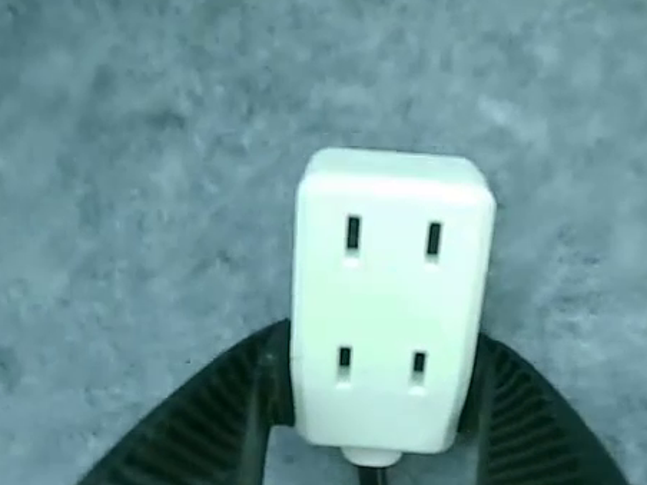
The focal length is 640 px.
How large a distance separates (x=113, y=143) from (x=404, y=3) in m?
0.060

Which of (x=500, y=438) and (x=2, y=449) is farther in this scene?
(x=2, y=449)

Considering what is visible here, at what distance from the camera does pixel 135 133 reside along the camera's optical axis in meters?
0.123

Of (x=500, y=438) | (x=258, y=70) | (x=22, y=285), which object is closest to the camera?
(x=500, y=438)

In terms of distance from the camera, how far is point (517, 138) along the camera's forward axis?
107 millimetres

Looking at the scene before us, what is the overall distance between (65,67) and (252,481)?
0.270 ft

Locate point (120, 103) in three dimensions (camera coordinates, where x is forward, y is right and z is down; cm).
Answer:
(12.3, -3.7, -2.6)

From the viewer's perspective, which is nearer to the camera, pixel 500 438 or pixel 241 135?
pixel 500 438

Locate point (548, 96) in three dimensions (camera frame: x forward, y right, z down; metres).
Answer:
(0.104, 0.037, -0.024)

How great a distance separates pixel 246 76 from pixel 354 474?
0.262 feet

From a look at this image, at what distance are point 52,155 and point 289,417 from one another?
68 mm

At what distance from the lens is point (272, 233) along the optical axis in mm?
121

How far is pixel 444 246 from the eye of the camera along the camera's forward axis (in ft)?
0.313

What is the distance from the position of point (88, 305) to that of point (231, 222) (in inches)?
1.42

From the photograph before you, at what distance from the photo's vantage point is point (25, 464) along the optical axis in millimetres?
147

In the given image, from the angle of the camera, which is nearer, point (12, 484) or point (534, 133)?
point (534, 133)

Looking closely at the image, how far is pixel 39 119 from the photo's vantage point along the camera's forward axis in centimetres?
12.7

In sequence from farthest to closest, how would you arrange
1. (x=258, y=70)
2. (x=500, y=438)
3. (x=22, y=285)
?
(x=22, y=285)
(x=258, y=70)
(x=500, y=438)

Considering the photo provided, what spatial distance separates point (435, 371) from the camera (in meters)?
0.103

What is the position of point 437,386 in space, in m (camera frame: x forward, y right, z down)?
(0.105, 0.019, 0.024)

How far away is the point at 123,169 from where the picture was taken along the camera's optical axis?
0.412 feet

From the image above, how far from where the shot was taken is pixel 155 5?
0.117 meters

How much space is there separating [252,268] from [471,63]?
0.179 feet
